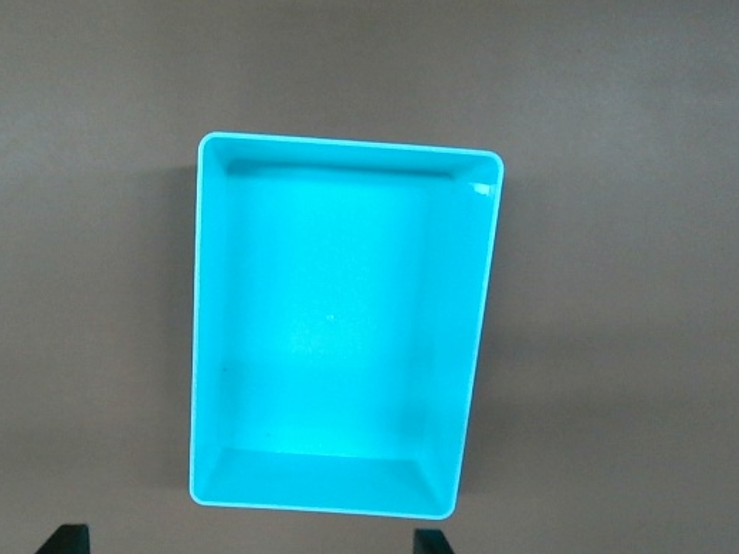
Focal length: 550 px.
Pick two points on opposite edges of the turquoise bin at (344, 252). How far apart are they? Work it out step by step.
True size ~ 31.5 cm
Opposite edges: (329, 511), (352, 142)
Size in pixels = sqrt((352 - 329)**2 + (511 - 142)**2) = 370 px
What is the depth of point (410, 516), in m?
0.488
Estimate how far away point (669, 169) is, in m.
0.515
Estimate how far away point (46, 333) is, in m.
0.556
